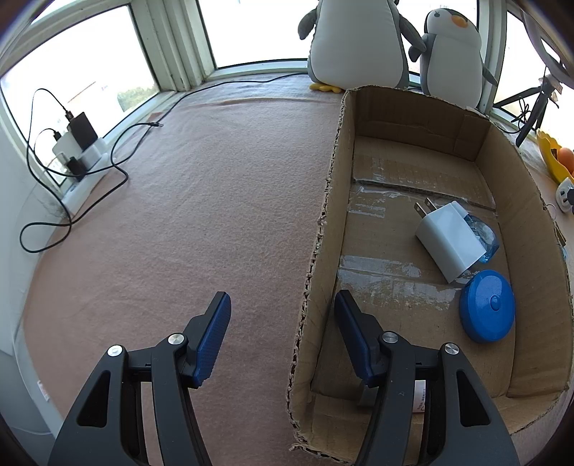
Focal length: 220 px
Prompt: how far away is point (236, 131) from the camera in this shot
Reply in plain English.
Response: Depth: 10.0 inches.

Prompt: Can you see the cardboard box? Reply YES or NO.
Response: YES.

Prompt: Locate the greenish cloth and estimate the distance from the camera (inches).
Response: I can't spot any greenish cloth.

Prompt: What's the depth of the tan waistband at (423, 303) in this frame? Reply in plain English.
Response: I can't see the tan waistband here.

